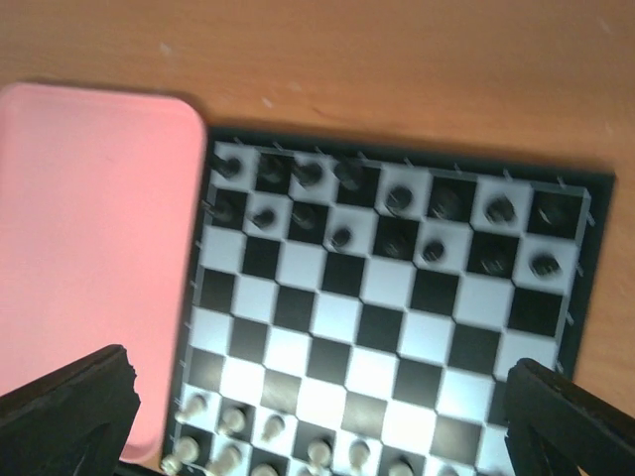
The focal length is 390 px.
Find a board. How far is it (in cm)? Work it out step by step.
Position in the image: (387, 312)
Opposite edges: (186, 297), (578, 346)
Apparent size = √((578 − 186)² + (346 − 297)²) = 395 px
Physical size ≈ 27.6 cm
Distance = focal length × physical size ÷ apparent size = 390 × 27.6 ÷ 395 = 27.3 cm
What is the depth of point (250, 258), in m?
0.292
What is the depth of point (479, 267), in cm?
25.2
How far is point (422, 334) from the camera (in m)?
0.263
